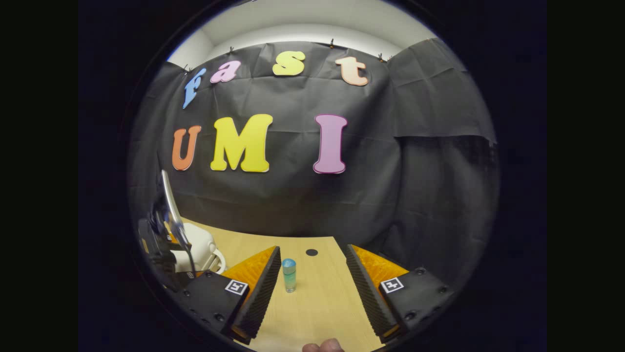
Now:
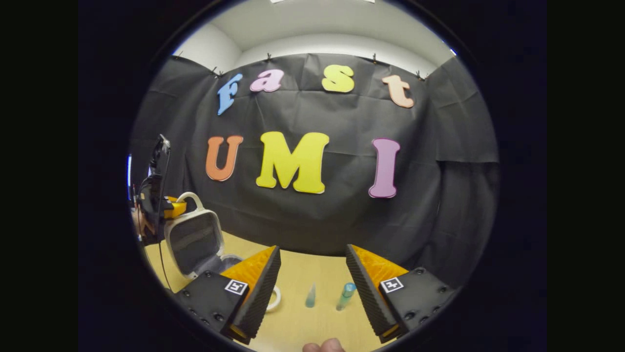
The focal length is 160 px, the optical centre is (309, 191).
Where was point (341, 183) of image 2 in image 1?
[286, 160]
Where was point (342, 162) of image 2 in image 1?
[286, 139]
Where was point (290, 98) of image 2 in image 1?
[242, 85]
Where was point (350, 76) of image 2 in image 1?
[302, 60]
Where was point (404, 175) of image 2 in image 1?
[355, 151]
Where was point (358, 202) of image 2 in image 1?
[303, 179]
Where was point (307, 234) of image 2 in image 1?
[260, 214]
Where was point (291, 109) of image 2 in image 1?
[241, 95]
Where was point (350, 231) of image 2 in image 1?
[299, 210]
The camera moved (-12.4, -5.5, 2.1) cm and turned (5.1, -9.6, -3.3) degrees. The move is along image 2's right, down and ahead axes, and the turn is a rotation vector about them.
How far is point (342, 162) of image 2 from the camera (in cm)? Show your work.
In image 1: (286, 139)
Lens distortion: too large to triangulate
Depth by eye ≈ 78.2 cm
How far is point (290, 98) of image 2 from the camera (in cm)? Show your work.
In image 1: (242, 85)
Lens distortion: too large to triangulate
Depth by eye ≈ 77.9 cm
